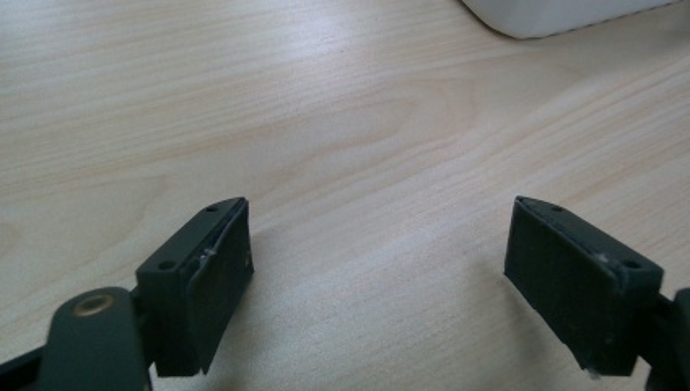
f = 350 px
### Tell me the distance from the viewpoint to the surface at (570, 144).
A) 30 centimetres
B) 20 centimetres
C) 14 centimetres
C

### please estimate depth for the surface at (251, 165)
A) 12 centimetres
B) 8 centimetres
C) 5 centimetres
A

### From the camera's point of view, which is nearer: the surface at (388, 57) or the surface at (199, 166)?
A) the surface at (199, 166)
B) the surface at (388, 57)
A

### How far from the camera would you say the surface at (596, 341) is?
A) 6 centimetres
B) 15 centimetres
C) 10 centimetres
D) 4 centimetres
A

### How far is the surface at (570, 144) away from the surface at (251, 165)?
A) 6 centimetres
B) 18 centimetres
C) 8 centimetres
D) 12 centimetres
D

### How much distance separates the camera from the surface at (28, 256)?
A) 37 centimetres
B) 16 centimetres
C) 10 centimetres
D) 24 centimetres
C

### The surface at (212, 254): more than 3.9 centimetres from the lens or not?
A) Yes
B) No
A

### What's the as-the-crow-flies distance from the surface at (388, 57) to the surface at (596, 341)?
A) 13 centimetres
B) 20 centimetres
A

